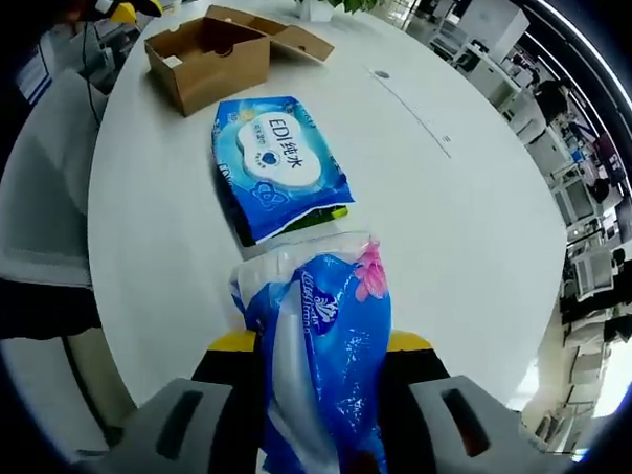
the blue tissue pack near 322,374 depth (from camera) (centimetres):
6.8
the wipes pack near 276,160 depth (from camera) (centimetres):
20.2
pixel 271,218 depth (from camera) (centimetres):
17.9
the white table near 454,229 depth (from camera) (centimetres):
27.1
